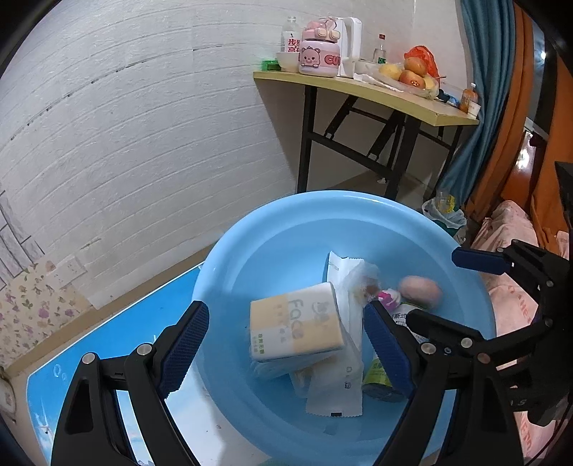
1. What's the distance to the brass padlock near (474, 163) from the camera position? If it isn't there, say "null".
null
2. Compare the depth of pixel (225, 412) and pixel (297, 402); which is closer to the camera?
pixel (225, 412)
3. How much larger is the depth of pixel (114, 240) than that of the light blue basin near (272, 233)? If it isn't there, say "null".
roughly 38.2 centimeters
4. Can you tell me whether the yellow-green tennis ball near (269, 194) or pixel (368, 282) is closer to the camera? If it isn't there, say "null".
null
